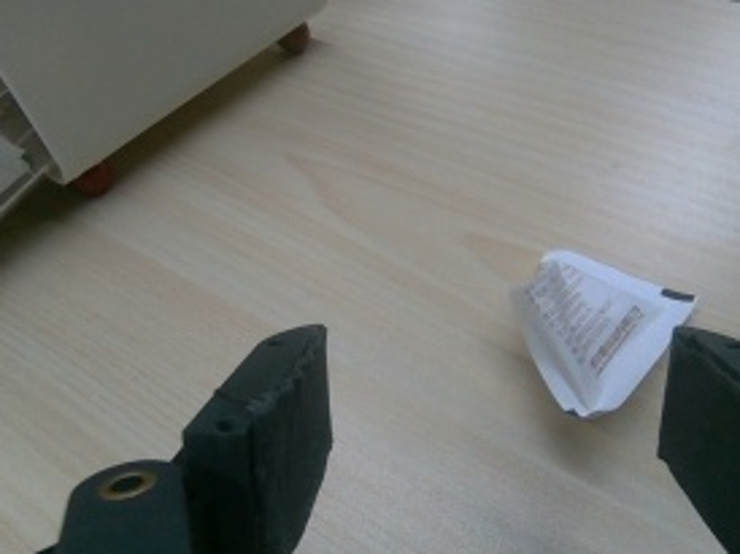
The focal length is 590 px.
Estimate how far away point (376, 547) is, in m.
0.139
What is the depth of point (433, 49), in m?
0.285
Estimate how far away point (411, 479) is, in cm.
14.9
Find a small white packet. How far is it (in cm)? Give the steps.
Position in the image: (600, 317)
Edge pixels: (535, 279), (648, 367)
Span in pixels = √((648 − 535)² + (367 − 279)²) = 143 px
Actual span ≈ 3.8 cm
Distance from the camera = focal length × actual span ÷ span in pixels = 590 × 3.8 ÷ 143 = 15.7 cm
